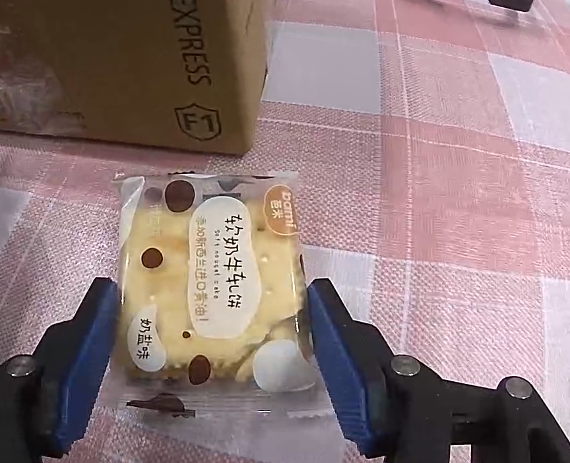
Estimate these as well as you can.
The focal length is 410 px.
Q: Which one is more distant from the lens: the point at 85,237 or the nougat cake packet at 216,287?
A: The point at 85,237
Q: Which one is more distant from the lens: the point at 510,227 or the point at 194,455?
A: The point at 510,227
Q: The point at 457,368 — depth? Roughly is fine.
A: 13 centimeters
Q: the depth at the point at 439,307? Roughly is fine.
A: 14 centimeters
